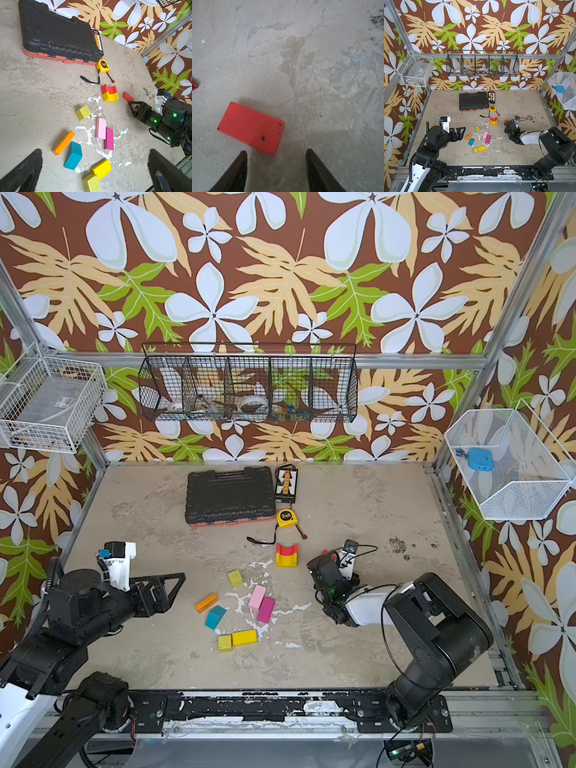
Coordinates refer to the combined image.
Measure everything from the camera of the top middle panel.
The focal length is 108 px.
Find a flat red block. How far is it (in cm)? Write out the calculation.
Position in the image: (251, 128)
Edge pixels: (224, 113), (280, 140)
Size in pixels = sqrt((280 - 224)^2 + (140 - 113)^2) = 62 px
Physical size: about 6.0 cm
Depth = focal length * physical size / size in pixels = 108 * 6.0 / 62 = 10.5 cm
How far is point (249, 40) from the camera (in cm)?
16.3
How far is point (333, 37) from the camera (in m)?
0.142
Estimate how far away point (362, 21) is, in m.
0.144
